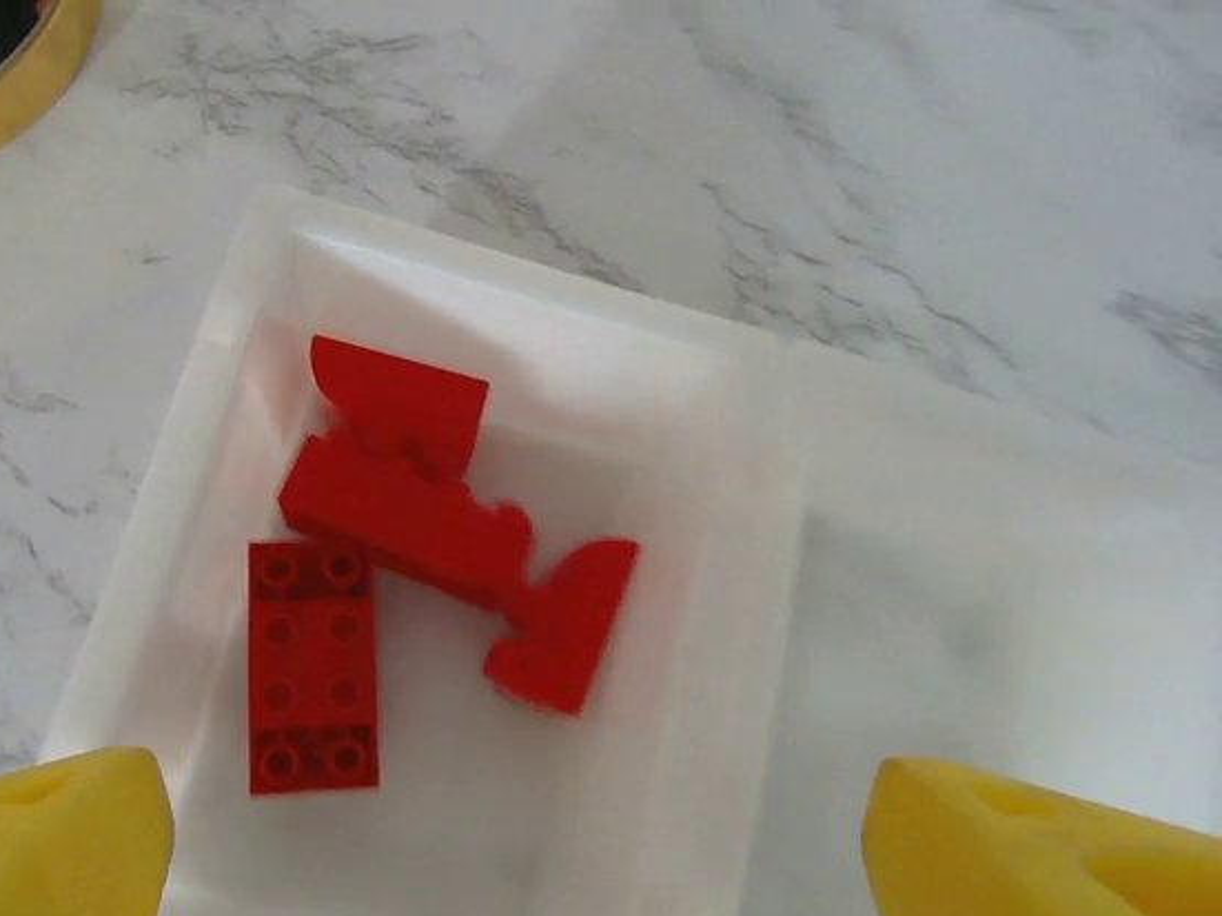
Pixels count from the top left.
Is a rightward move in the image the correct choice for getting from the marble near (963, 189) to the red lego near (313, 699)?
[1] yes
[2] no
[2]

Once the photo is flipped top to bottom, which side of the frame holds the marble near (963, 189), left or right?
[1] left
[2] right
[2]

